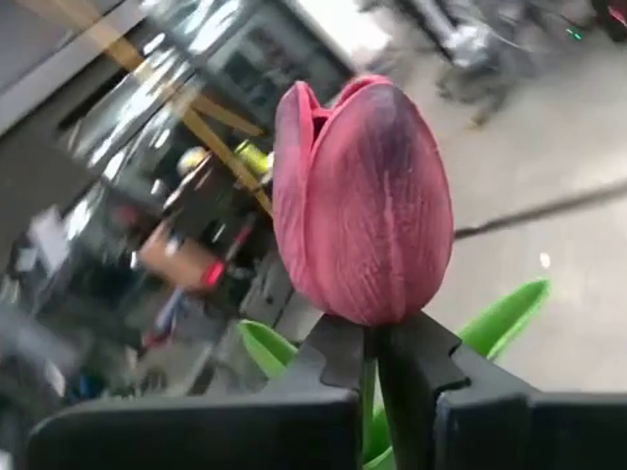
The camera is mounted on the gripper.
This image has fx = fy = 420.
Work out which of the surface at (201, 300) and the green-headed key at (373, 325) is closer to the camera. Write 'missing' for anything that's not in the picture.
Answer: missing
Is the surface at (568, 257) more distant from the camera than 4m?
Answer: No
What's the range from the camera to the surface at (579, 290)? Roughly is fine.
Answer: Approx. 1.4m
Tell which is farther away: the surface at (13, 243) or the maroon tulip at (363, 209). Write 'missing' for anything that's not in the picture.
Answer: The surface at (13, 243)
